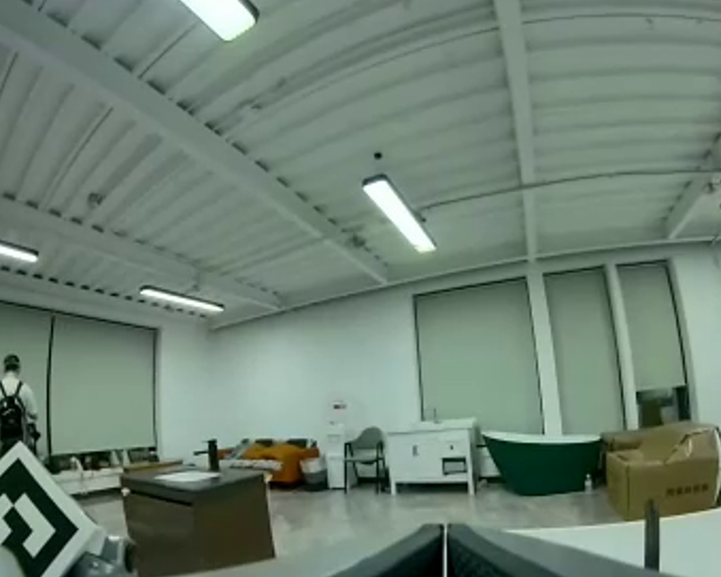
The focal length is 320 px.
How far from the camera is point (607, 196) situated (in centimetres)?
271.6

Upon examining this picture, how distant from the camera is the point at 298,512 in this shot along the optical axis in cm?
303.0

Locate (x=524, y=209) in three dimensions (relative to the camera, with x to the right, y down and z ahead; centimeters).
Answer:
(155.3, -83.1, 290.9)

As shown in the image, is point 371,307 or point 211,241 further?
point 371,307

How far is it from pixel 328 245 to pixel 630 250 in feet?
12.596

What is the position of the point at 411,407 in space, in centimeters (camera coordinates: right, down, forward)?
(64.2, 156.8, 401.3)

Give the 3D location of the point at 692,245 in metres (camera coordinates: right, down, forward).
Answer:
(4.155, -0.819, 2.849)

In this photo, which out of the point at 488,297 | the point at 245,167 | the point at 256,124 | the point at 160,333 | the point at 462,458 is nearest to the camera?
the point at 256,124

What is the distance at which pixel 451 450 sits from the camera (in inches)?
124.29

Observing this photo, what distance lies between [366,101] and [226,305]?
15.129 ft

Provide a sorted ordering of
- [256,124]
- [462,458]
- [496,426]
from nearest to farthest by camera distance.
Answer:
[256,124] < [462,458] < [496,426]

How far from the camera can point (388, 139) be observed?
241.8cm

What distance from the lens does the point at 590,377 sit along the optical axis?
10.309 feet

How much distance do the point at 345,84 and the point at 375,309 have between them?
3.190m

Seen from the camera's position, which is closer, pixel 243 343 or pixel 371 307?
pixel 371 307

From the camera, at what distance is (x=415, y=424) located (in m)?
3.710

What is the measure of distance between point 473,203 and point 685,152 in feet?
6.785

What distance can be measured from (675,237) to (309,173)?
4145mm

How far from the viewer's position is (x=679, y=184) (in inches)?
89.52

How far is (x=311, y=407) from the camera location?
4.725 meters

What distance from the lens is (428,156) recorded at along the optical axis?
2559 mm

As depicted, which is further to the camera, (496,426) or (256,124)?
(496,426)

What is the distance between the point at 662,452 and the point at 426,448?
2445mm
